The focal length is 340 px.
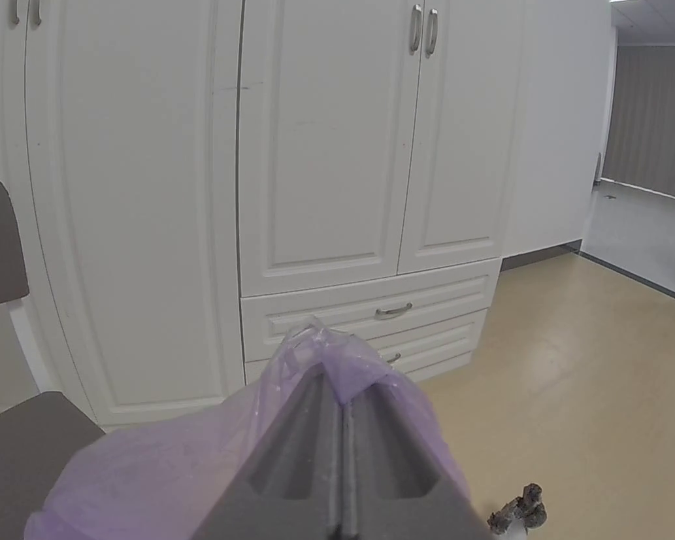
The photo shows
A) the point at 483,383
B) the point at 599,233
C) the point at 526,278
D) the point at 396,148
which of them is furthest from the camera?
the point at 599,233

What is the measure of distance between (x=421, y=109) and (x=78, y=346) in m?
0.95

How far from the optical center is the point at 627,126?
14.926ft

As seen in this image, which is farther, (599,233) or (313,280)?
(599,233)

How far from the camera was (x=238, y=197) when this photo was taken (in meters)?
0.64

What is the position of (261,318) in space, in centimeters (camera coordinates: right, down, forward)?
(-17.6, 11.4, 78.7)

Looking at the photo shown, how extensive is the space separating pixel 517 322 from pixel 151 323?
57.72 inches

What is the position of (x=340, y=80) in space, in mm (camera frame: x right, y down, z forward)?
(5, -377, 610)

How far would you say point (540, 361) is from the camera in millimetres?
1237

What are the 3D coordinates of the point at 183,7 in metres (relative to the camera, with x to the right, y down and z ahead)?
(-0.276, -0.443, 0.443)

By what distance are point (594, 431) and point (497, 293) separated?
91.3 cm

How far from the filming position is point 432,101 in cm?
70.8

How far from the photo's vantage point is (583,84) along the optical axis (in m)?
1.61

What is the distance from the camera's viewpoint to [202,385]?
2.694ft

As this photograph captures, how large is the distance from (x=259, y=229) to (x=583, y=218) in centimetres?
246.6

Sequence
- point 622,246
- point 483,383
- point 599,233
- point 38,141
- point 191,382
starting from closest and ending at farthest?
point 38,141
point 191,382
point 483,383
point 622,246
point 599,233

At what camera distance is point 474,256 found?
3.222ft

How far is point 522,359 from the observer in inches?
49.55

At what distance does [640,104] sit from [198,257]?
23.827 ft

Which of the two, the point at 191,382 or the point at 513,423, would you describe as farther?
the point at 513,423

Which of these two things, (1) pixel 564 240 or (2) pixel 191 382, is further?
(1) pixel 564 240

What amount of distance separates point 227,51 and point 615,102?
7.12m

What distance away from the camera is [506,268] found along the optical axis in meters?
1.97
